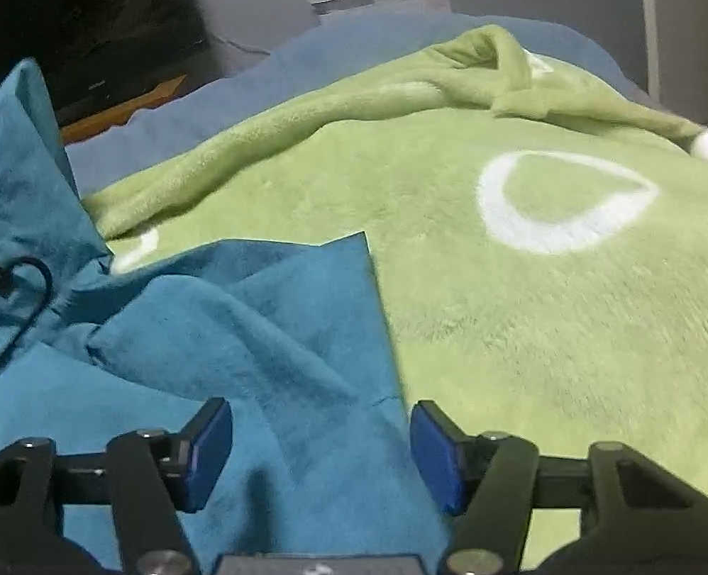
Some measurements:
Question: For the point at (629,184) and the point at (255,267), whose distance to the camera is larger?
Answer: The point at (255,267)

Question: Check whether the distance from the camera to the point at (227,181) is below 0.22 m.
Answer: No

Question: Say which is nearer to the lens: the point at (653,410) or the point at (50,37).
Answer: The point at (653,410)

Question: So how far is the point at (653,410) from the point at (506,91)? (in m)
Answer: Approximately 0.301 m

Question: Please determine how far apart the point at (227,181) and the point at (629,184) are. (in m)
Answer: Approximately 0.345 m

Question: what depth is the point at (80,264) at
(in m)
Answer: Approximately 0.364 m

